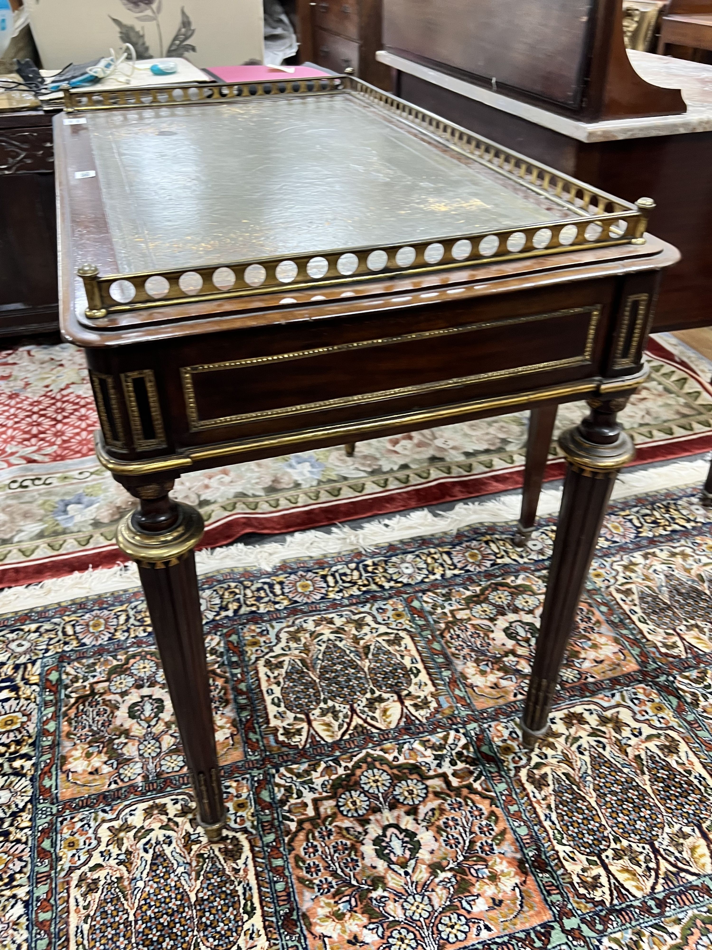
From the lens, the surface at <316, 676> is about one hundred fifty-four centimetres away.
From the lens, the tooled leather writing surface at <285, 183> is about one hundred nineteen centimetres away.
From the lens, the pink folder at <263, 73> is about one hundred ninety-nine centimetres away.
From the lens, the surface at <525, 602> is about one hundred sixty-eight centimetres away.
